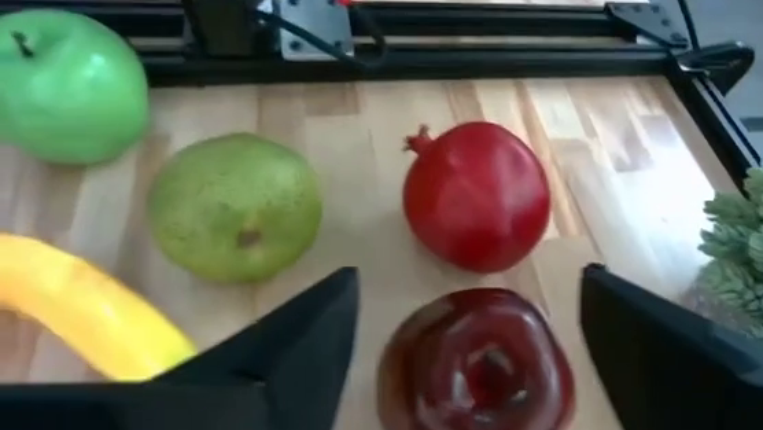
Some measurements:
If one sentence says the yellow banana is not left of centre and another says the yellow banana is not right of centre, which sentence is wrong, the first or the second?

The first

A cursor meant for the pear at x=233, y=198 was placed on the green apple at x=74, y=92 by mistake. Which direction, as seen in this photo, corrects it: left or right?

Right

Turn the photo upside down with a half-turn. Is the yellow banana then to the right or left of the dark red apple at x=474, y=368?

Right

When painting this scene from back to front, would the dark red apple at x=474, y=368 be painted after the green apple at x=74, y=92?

Yes

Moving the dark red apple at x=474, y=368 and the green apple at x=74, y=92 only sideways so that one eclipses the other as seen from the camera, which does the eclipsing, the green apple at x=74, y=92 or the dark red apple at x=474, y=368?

The dark red apple

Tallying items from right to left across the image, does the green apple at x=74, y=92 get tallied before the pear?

No

